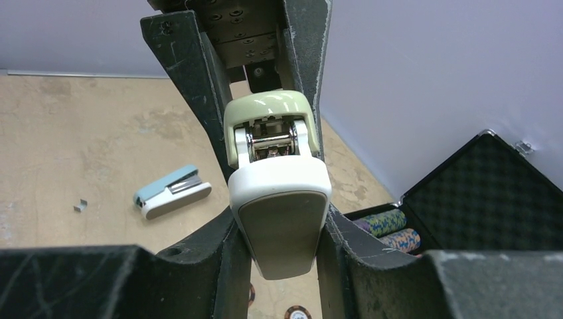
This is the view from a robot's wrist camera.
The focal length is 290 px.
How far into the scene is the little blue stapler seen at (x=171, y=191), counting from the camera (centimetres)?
40.4 centimetres
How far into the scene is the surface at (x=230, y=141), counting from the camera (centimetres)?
8.5 centimetres
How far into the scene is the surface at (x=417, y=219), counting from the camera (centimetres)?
55.6 centimetres
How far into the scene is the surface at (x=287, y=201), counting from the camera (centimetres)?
8.0 centimetres
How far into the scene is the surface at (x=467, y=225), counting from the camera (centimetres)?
49.9 centimetres
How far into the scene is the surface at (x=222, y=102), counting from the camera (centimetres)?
11.9 centimetres
